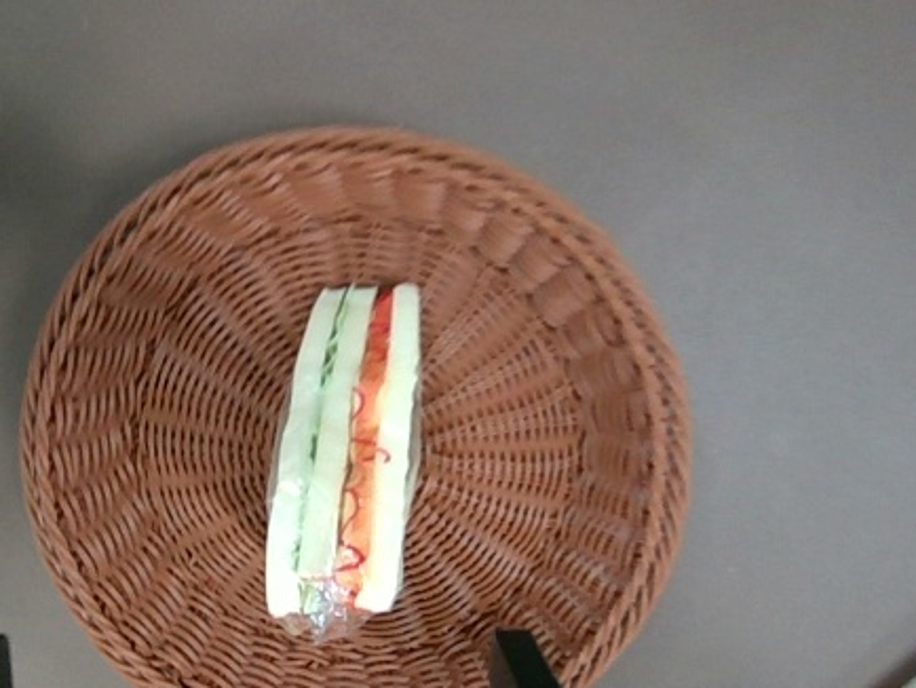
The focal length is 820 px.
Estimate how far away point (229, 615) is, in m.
0.432
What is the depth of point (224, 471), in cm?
41.2
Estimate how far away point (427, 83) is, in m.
0.380
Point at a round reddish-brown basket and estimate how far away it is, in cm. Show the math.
Location: (549, 507)
Endpoints: (76, 613), (630, 276)
Size in the image = √((630 − 76)² + (613 − 276)²) = 648 px
True size ≈ 29.3 cm
Depth = focal length × true size / size in the image = 820 × 29.3 / 648 = 37.1 cm
